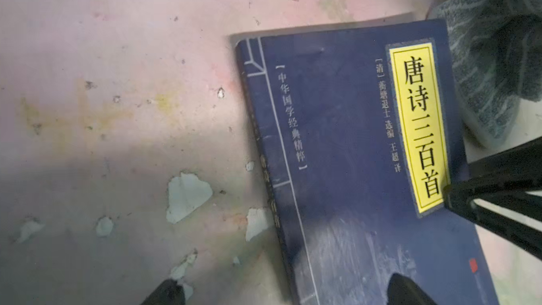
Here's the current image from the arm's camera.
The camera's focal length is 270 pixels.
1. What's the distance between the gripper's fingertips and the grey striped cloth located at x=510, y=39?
21.2 cm
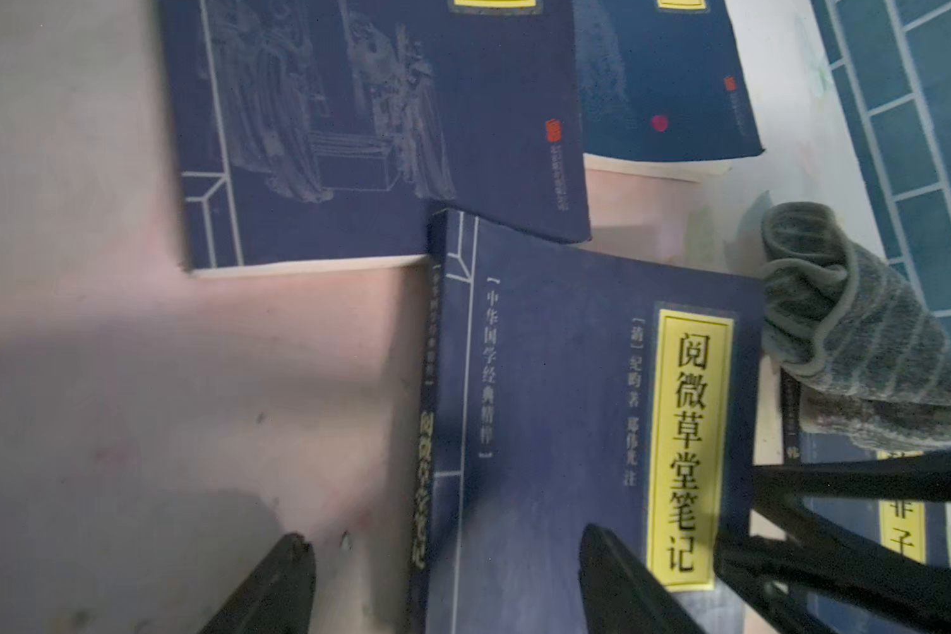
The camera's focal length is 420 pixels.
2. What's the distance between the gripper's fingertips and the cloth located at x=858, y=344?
24.4 cm
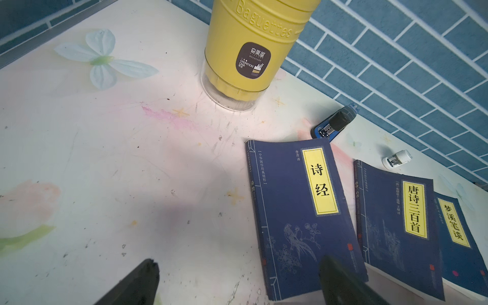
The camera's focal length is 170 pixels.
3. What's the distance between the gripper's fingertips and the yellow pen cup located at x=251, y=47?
20.1 cm
